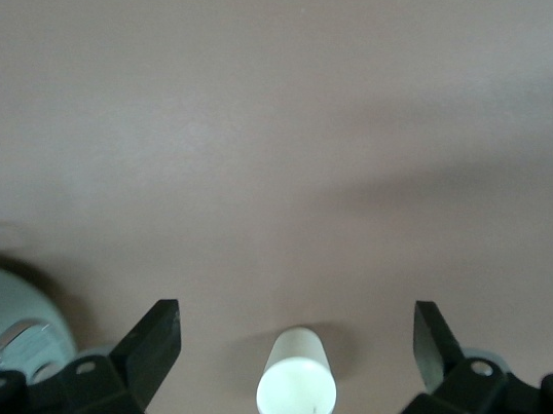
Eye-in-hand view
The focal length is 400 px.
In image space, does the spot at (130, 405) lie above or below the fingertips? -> below
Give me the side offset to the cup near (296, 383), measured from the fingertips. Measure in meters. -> left by 0.015
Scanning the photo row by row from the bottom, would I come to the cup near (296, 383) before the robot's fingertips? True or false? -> true
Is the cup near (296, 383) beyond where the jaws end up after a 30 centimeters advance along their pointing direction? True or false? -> false
